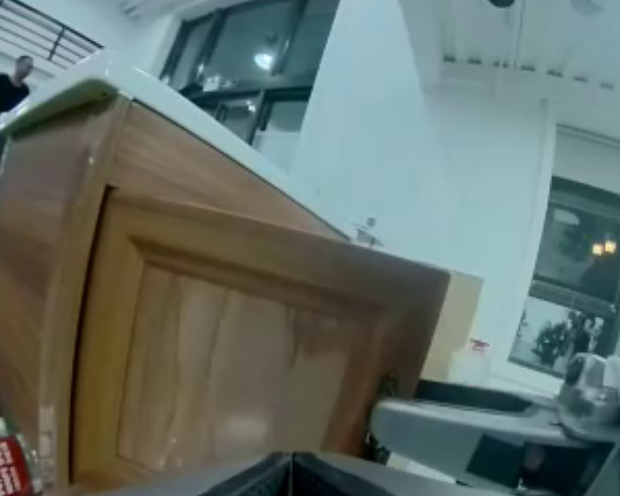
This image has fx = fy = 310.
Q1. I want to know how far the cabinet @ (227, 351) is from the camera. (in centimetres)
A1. 22.6 cm

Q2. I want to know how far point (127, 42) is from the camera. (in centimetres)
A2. 513.7 cm

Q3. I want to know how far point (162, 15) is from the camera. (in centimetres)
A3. 503.2 cm

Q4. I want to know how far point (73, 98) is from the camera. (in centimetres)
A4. 22.6 cm

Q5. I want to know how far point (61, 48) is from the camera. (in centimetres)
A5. 411.7 cm

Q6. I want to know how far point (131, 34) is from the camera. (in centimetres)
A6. 514.4 cm

